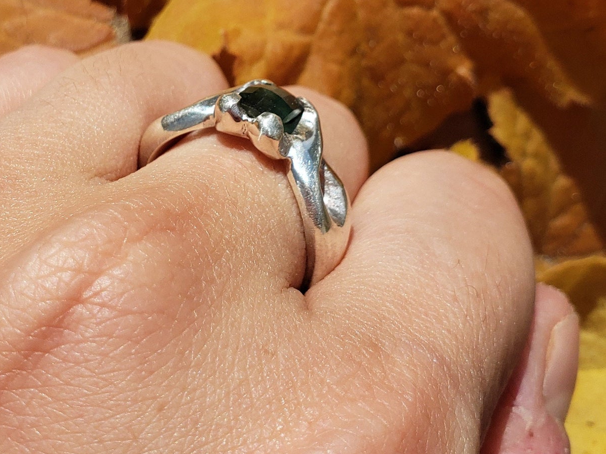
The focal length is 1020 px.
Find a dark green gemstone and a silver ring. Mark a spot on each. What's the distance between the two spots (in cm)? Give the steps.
Dark green gemstone: pixel (272, 104), depth ≈ 10.0 cm
Silver ring: pixel (274, 141), depth ≈ 9.9 cm
Offset in the image plane ≈ 0.4 cm
Depth offset = 10.0 - 9.9 = 0.1 cm
Total distance = √(offset in the image plane² + depth offset²) = √(0.4² + 0.1²) = 0.4 cm
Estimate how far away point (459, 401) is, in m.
0.092
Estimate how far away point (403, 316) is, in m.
0.094
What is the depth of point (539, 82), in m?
0.122
